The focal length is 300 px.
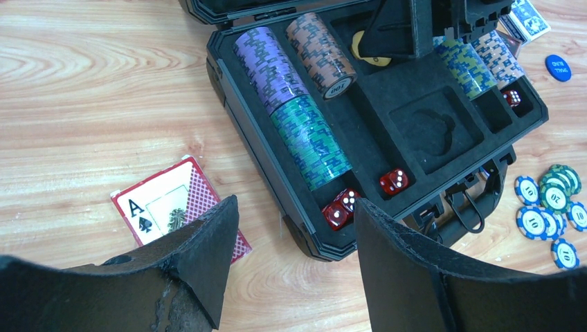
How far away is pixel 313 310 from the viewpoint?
250mm

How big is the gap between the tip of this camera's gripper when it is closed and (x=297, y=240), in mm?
105

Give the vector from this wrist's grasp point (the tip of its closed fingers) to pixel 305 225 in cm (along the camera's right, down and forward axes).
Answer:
(0.6, 2.3, 6.8)

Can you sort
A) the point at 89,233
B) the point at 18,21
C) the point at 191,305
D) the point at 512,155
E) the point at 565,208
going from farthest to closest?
1. the point at 565,208
2. the point at 512,155
3. the point at 18,21
4. the point at 89,233
5. the point at 191,305

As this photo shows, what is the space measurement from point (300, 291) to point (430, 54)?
0.882 feet

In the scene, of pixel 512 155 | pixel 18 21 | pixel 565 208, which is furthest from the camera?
pixel 565 208

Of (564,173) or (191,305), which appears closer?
(191,305)

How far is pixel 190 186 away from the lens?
23.2 cm

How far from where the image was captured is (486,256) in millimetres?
319

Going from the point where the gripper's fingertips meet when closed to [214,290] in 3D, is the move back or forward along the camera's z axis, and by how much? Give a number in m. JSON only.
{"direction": "back", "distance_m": 0.045}

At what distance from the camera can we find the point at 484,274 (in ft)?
0.20

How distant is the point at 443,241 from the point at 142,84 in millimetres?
314

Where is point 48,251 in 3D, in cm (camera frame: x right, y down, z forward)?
(-17.8, 5.9, 21.0)

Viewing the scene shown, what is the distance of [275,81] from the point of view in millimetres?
232

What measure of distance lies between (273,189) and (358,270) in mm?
109

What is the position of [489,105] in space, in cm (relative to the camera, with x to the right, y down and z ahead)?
(21.0, -7.0, 32.8)

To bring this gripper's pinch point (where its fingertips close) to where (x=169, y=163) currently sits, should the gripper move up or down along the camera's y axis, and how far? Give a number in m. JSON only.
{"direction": "up", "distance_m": 0.022}

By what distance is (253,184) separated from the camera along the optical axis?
0.883 ft

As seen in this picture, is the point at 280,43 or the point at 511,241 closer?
the point at 280,43

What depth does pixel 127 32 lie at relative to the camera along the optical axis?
0.912 ft

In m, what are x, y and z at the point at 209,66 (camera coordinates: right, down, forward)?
(-0.078, -0.089, 0.258)

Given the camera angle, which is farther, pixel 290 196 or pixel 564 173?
pixel 564 173

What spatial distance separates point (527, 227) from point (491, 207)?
72 mm

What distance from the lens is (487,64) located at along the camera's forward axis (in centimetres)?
33.0

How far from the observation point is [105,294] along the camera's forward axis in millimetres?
47

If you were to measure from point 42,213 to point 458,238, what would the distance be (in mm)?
356

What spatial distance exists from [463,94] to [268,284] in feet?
0.88
